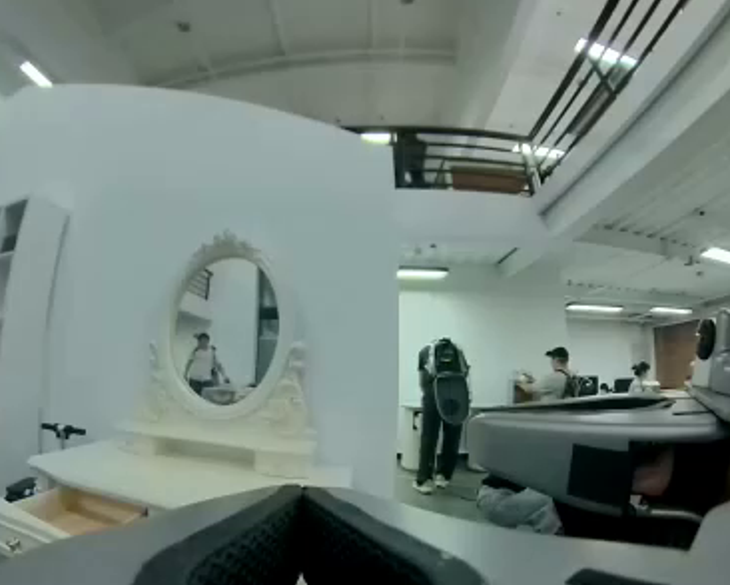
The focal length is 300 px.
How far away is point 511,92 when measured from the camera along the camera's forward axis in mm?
3790

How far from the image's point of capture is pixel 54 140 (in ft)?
4.034

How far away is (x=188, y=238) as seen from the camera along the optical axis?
108.2 cm

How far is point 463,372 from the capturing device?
8.935 feet

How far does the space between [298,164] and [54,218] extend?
1.259m

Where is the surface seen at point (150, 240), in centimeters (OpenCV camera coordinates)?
(-89.4, -25.3, 107.7)

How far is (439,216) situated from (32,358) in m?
3.299

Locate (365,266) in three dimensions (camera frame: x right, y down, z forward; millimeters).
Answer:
(5, -93, 1091)

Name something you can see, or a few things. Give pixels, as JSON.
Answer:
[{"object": "oval mirror", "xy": [228, 326]}]

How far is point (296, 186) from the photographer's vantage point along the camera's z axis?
45.57 inches

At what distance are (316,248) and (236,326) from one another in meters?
0.410

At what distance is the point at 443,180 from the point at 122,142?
2.894 m

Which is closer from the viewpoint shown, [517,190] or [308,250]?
[308,250]

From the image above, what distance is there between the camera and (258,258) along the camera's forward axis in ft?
3.399

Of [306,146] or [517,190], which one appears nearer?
[306,146]

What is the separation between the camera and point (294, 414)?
2.970 feet

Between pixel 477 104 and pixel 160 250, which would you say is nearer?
pixel 160 250

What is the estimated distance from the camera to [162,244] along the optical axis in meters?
1.073
